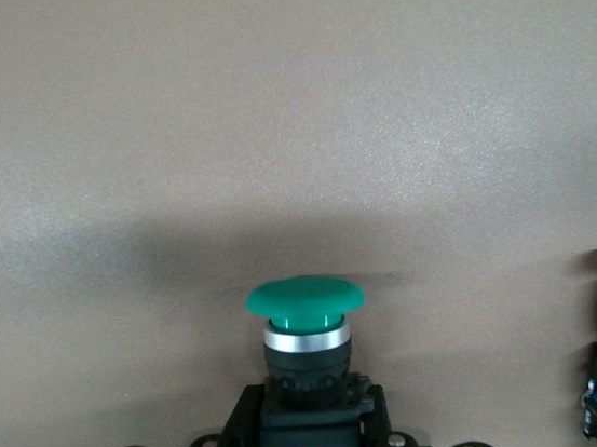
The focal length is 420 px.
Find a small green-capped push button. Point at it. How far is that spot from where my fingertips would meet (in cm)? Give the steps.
Where the fingertips would meet: at (312, 407), depth ≈ 16.4 cm
Small green-capped push button: at (300, 305), depth ≈ 12.9 cm
Forward = object depth − fingertip depth = 12.9 − 16.4 = -3.5 cm
Right of the fingertips ≈ -0.1 cm
Down from the fingertips ≈ -4.5 cm
Distance = √(forward² + right² + down²) = √((-3.5)² + (-0.1)² + (-4.5)²) = 5.7 cm
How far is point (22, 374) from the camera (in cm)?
15.8
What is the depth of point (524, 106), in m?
0.146
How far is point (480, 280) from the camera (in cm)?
15.4
